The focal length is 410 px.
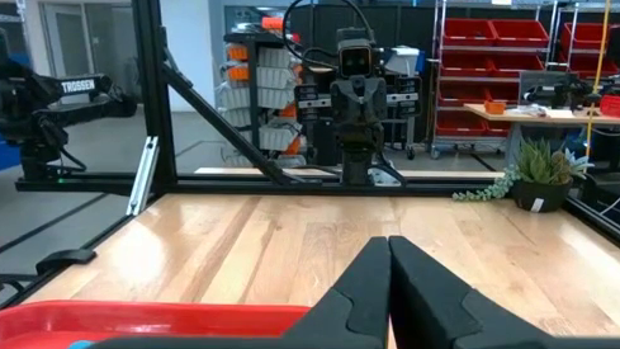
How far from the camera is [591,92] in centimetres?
251.8

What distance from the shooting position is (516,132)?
2784 millimetres

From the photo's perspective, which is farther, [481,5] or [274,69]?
[481,5]

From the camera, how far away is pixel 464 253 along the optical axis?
0.523 metres

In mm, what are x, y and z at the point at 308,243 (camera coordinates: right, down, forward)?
(0, 95, 566)

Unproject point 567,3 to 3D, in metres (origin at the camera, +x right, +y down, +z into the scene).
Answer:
(2.686, -1.789, 4.052)

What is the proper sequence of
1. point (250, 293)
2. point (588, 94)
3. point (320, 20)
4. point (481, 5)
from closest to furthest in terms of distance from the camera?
point (250, 293) → point (588, 94) → point (320, 20) → point (481, 5)

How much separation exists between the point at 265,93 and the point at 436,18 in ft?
7.675

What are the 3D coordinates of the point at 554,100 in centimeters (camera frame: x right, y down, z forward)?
(159.1, -47.9, 252.9)

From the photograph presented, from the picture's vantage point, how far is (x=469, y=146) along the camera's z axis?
4602mm

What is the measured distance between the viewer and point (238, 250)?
546mm

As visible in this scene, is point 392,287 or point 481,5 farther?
point 481,5

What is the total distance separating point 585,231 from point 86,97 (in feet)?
3.294

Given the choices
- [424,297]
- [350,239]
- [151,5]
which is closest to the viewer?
[424,297]

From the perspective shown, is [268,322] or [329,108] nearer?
[268,322]

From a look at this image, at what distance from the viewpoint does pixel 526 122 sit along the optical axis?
7.710 feet

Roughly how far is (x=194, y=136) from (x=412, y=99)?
11.535 feet

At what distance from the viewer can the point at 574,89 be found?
2.503 m

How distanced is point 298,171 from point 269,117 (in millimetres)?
2081

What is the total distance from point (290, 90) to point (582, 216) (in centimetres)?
236.3

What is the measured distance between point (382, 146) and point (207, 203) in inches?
12.93

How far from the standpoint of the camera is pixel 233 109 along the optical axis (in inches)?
110.55

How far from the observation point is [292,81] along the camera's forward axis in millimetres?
2803
